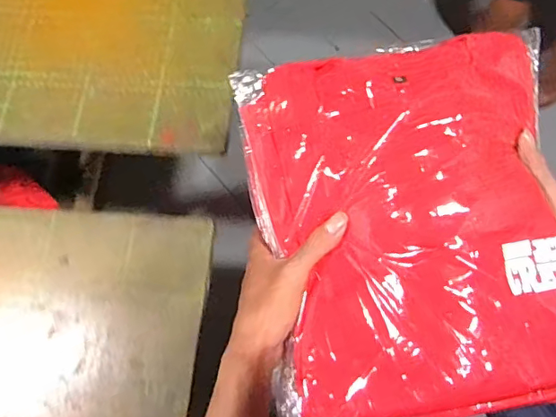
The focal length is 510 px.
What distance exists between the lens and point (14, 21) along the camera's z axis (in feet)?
2.52

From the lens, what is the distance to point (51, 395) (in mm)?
604

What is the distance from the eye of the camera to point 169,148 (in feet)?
2.23

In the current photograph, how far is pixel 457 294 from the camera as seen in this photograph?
1.237 feet

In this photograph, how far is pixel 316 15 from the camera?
172.6 cm

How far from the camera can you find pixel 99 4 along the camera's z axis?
30.16 inches

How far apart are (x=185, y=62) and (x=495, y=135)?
0.46 metres

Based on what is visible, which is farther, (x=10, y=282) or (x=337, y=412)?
(x=10, y=282)

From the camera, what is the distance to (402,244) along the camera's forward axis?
40.0 centimetres

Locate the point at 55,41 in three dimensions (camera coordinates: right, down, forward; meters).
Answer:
(-0.315, -0.240, 0.748)

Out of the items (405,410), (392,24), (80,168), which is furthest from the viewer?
(392,24)

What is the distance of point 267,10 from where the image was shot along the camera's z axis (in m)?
1.62

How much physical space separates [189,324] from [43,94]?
0.37 m

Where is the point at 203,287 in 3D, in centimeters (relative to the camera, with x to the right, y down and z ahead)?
(-8.7, 9.3, 62.7)

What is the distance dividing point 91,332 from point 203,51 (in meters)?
0.39

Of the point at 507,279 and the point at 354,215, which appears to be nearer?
the point at 507,279

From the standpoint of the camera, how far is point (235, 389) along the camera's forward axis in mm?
399

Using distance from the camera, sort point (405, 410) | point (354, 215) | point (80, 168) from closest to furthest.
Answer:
point (405, 410) → point (354, 215) → point (80, 168)

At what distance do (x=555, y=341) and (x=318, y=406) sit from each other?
0.602ft

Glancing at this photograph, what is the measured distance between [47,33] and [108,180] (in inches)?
25.73

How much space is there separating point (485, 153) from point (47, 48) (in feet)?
2.06

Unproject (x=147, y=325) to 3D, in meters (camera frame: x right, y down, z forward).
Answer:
(-0.150, 0.137, 0.622)
